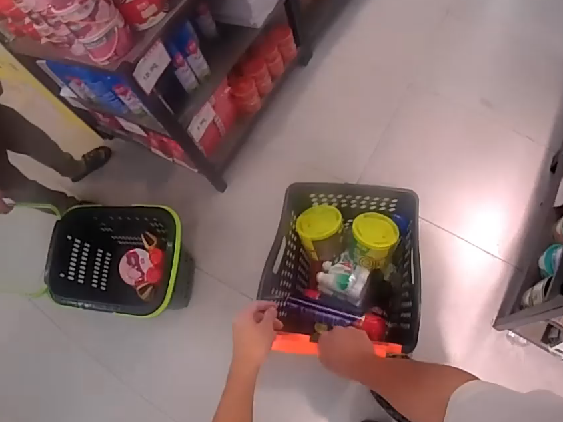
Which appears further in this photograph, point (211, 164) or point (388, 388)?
point (211, 164)

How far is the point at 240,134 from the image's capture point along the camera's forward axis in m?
1.718

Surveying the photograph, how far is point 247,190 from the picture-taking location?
6.102ft

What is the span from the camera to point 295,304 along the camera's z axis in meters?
1.129

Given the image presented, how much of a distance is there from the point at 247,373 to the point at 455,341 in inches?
43.30

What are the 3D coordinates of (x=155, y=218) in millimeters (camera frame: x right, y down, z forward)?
(-436, 21, 1390)

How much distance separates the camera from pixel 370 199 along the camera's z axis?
1.206 metres

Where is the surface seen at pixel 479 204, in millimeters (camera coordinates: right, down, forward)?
(795, -43, 1532)

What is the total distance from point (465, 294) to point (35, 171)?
1845 mm

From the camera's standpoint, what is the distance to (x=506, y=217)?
1.491 meters

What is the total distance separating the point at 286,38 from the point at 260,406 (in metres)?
1.510

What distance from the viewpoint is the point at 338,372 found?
61.1cm

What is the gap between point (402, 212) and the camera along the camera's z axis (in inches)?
46.60

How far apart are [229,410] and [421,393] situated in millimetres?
254

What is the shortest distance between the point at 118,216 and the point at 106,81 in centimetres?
49.7

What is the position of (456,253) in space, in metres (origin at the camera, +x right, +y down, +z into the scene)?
(0.684, 0.154, 1.504)

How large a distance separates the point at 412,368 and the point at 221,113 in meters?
1.361

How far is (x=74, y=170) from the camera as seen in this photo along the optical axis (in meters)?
1.871

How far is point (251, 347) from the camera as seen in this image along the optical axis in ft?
1.877
